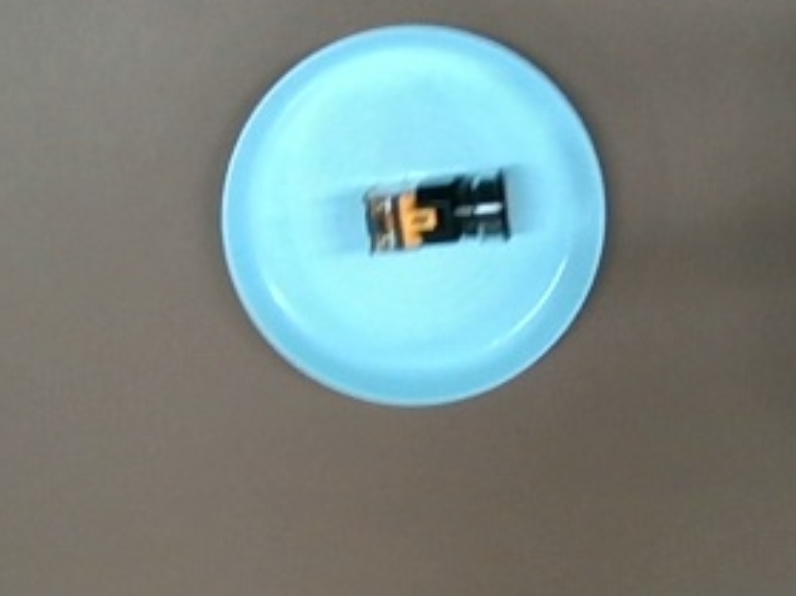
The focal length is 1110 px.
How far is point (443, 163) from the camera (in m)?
0.539
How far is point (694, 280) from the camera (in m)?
0.560
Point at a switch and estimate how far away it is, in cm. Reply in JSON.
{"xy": [440, 215], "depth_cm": 51.2}
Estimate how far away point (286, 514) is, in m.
0.591
